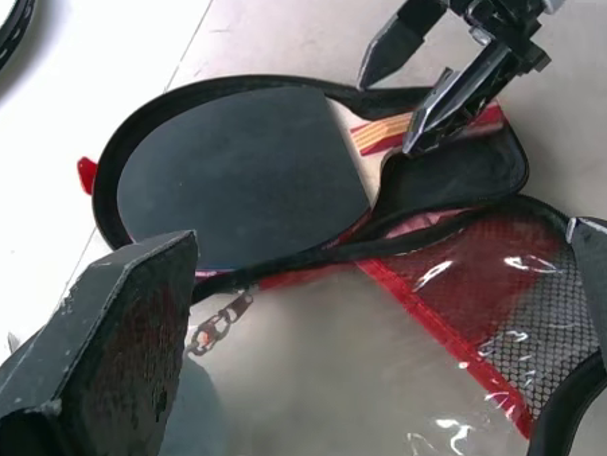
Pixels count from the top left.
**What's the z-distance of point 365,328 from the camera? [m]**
Approximately 0.276m.

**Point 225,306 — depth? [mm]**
Approximately 290mm.

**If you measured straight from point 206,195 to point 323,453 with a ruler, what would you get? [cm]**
Approximately 16.3cm.

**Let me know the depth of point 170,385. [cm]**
Approximately 8.7cm.

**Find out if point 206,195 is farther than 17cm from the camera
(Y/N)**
Y.

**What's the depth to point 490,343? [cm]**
Approximately 26.1cm.

